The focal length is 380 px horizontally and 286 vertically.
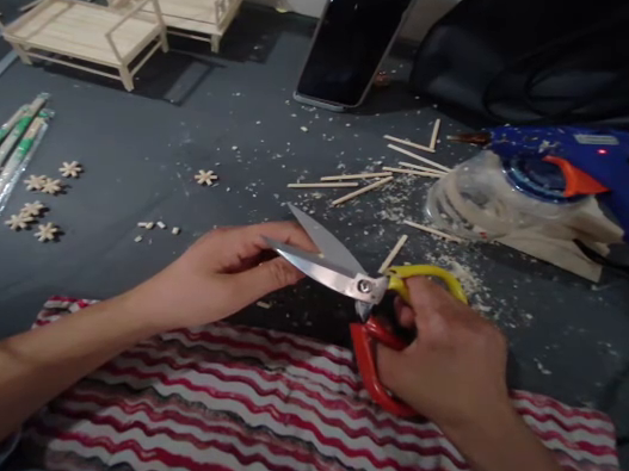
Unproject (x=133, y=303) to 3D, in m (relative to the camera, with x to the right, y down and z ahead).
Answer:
(-0.110, 0.055, 0.227)

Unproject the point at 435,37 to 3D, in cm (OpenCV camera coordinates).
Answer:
(12.8, -27.8, 38.9)

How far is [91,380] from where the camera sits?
0.27 meters

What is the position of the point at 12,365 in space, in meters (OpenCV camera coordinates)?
(-0.178, 0.101, 0.215)

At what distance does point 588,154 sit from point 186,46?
424 mm

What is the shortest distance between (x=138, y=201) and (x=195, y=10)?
309 mm

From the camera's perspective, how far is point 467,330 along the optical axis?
0.863 ft

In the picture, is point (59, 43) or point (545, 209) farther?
point (59, 43)

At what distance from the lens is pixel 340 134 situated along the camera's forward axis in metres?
0.39

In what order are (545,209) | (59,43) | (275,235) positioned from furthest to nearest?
(59,43) → (545,209) → (275,235)

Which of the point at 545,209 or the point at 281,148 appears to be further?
the point at 281,148

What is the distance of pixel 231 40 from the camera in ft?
1.39

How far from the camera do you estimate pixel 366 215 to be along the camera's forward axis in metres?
0.37

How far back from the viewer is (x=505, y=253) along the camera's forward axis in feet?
1.25

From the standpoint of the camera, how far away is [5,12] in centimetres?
37.0

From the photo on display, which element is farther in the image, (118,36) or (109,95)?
(109,95)

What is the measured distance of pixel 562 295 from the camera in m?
0.38

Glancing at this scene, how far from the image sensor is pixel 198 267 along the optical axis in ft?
0.73

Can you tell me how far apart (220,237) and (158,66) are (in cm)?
33.1

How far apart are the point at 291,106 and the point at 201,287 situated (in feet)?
0.95

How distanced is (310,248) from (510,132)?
0.16 metres

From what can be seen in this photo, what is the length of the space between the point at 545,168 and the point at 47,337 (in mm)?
355

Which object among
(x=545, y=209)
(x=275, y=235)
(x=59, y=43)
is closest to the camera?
(x=275, y=235)
